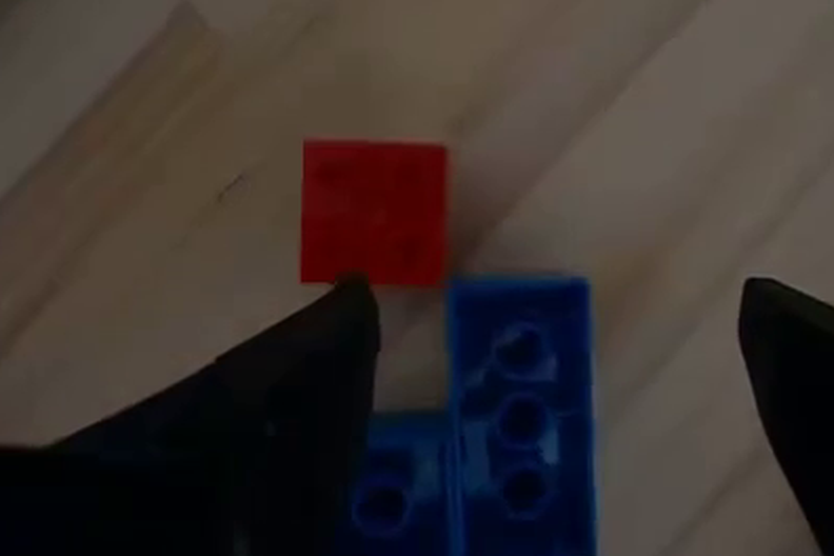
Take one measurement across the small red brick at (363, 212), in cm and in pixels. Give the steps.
Actual size ~ 3.1 cm
Endpoints: (303, 211), (448, 215)
Apparent size = sqrt((448 - 303)**2 + (215 - 211)**2) = 145 px
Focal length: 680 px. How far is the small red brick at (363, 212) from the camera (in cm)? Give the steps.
Distance from the camera = focal length * actual size / apparent size = 680 * 3.1 / 145 = 14.5 cm
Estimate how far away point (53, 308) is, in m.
0.16
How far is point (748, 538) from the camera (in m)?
0.18
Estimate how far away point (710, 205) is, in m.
0.18
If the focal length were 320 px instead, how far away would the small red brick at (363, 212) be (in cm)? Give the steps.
Distance from the camera = focal length * actual size / apparent size = 320 * 3.1 / 145 = 6.8 cm
